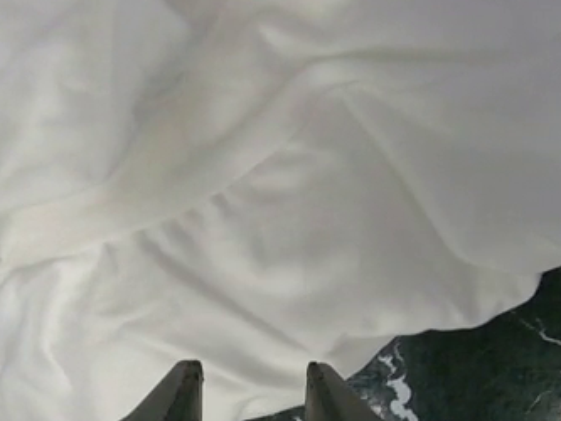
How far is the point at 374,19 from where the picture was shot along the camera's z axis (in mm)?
156

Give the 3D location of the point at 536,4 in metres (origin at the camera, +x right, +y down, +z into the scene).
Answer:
(0.056, -0.045, 0.152)

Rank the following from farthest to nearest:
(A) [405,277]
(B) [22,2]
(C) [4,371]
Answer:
(C) [4,371]
(A) [405,277]
(B) [22,2]

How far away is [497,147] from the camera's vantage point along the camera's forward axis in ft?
0.533

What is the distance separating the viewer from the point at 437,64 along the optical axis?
15.4 centimetres

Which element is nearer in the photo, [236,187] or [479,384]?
[236,187]

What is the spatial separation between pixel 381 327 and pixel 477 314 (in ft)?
0.087

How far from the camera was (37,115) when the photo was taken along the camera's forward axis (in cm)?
15.6

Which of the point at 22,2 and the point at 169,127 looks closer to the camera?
the point at 22,2

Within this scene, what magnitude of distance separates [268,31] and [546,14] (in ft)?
0.203

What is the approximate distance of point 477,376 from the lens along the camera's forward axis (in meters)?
0.220

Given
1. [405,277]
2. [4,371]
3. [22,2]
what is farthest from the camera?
[4,371]

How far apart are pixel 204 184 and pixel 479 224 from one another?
7.1 centimetres

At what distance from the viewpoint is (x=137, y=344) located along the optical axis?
0.180 meters

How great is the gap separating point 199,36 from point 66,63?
1.27 inches

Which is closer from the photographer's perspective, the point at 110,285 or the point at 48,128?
the point at 48,128

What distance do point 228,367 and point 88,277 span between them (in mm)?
46

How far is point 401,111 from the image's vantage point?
155 mm

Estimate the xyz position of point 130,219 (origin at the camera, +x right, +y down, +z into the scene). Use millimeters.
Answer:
(-40, 3, 174)

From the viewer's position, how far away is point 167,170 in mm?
177

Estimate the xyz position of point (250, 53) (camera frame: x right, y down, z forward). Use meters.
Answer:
(-0.007, -0.037, 0.163)

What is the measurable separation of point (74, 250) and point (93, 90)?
0.147 feet

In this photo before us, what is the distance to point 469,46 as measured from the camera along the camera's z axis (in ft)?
0.507
